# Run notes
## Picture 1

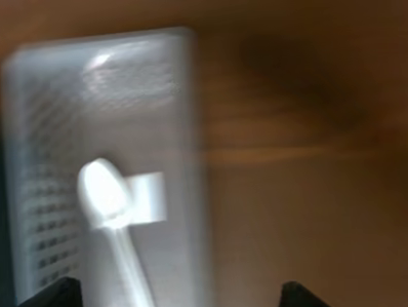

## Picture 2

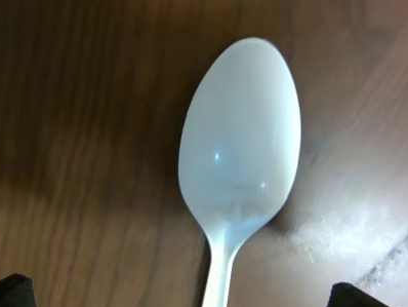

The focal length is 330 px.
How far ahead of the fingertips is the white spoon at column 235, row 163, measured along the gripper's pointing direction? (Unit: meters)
About 0.027m.
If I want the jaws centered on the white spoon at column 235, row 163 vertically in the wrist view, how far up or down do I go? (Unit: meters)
0.033m up.
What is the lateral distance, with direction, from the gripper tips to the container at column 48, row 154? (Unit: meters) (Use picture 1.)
0.108m left.
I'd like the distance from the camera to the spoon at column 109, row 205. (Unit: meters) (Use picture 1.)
About 0.299m.
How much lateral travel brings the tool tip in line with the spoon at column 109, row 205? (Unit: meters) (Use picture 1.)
0.062m left.
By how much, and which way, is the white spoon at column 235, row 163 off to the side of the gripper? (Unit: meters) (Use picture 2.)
0.018m right.
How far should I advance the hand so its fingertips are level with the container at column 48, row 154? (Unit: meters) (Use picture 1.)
About 0.186m.
